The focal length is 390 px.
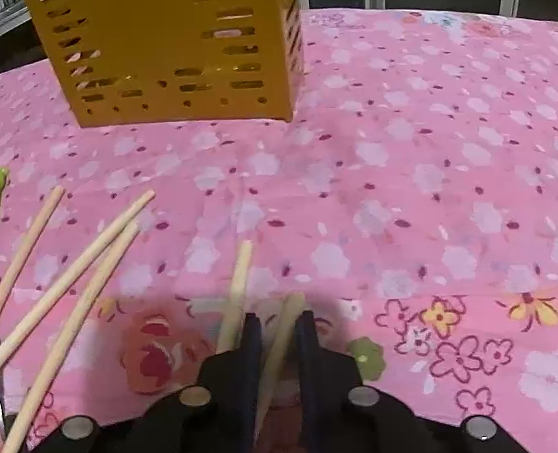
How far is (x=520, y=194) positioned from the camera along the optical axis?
15.6 cm

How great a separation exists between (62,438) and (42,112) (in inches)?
11.32

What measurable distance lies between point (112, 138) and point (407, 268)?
18.7 centimetres

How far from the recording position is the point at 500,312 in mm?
123

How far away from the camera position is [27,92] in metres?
0.298

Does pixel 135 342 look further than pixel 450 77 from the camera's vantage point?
No

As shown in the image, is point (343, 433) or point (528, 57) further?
point (528, 57)

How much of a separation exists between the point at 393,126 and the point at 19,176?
0.233 meters

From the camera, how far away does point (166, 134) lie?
0.215 metres

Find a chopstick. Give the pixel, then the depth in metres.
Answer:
[279,356], 0.124 metres

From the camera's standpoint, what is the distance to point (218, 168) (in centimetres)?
18.9

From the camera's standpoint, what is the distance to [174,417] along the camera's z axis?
0.217 feet

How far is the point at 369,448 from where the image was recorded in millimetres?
63

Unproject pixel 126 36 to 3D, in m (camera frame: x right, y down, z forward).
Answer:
(-0.085, -0.105, 0.183)

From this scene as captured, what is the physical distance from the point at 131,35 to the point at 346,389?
19.9cm

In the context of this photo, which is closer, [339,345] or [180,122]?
[339,345]

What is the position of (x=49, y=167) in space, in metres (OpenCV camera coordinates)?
(-0.145, -0.037, 0.210)

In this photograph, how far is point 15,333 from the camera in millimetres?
134
